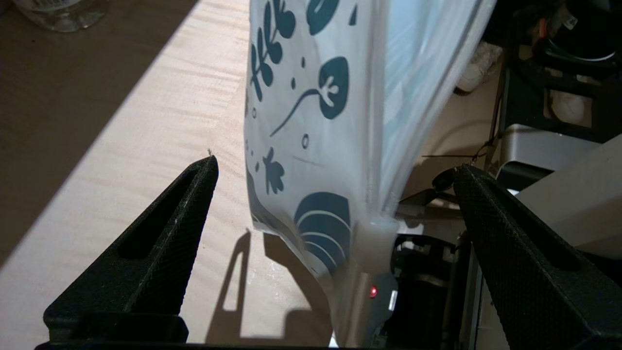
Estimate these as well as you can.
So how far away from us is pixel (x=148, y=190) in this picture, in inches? Maybe 8.6 in.
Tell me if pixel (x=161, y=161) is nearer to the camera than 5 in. no
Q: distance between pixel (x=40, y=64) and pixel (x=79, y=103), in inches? I get 2.2 in.
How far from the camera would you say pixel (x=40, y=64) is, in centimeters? I'd estimate 25.9 cm.
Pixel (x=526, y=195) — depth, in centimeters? That's 28.4 cm.
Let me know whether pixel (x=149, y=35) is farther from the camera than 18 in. no
